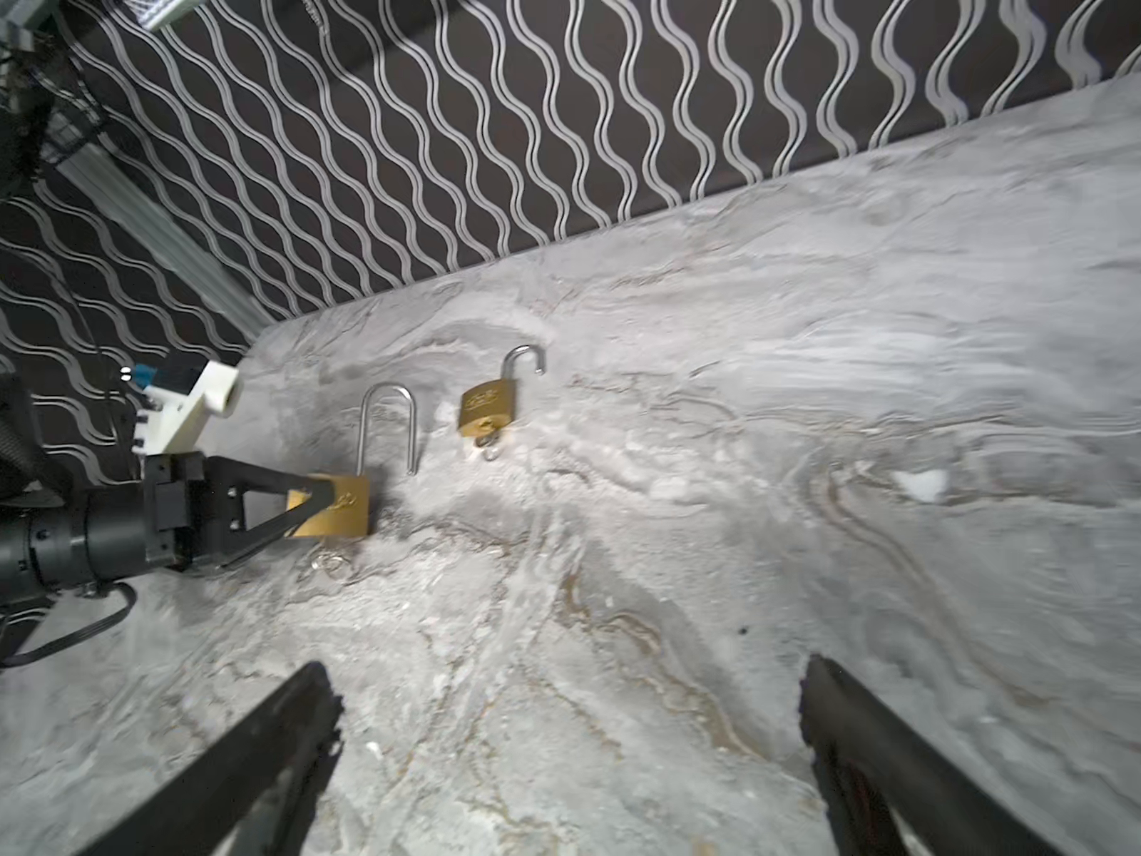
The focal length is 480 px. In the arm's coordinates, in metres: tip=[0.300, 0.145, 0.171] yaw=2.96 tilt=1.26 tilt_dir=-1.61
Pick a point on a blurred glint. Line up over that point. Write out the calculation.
Blurred glint: at (334, 564)
Where the gripper would land: (717, 800)
Offset right in the image ≈ -0.271 m
Offset up in the image ≈ 0.157 m
Image right, in the arm's axes = (cos(yaw), sin(yaw)) = (cos(2.96), sin(2.96)) = (-0.984, 0.181)
Image up, in the arm's axes = (-sin(yaw), cos(yaw)) = (-0.181, -0.984)
Move = offset right × image right + offset up × image up = -0.271 × (-0.984, 0.181) + 0.157 × (-0.181, -0.984) = (0.238, -0.204) m
New position = tip + move = (0.300, 0.145) + (0.238, -0.204) = (0.538, -0.059) m
Distance to move = √(0.238² + (-0.204)²) = 0.313 m
Lined up before the move (within 0.02 m)? 0.313 ≥ 0.02, so no
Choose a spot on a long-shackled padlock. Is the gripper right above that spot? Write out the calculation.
Long-shackled padlock: at (347, 507)
Where the gripper would land: (717, 800)
Offset right in the image ≈ -0.239 m
Offset up in the image ≈ 0.180 m
Image right, in the arm's axes = (cos(yaw), sin(yaw)) = (cos(2.96), sin(2.96)) = (-0.984, 0.181)
Image up, in the arm's axes = (-sin(yaw), cos(yaw)) = (-0.181, -0.984)
Move = offset right × image right + offset up × image up = -0.239 × (-0.984, 0.181) + 0.180 × (-0.181, -0.984) = (0.203, -0.220) m
New position = tip + move = (0.300, 0.145) + (0.203, -0.220) = (0.503, -0.075) m
Distance to move = √(0.203² + (-0.220)²) = 0.299 m
Lined up (within 0.02 m)? 0.299 ≥ 0.02, so no
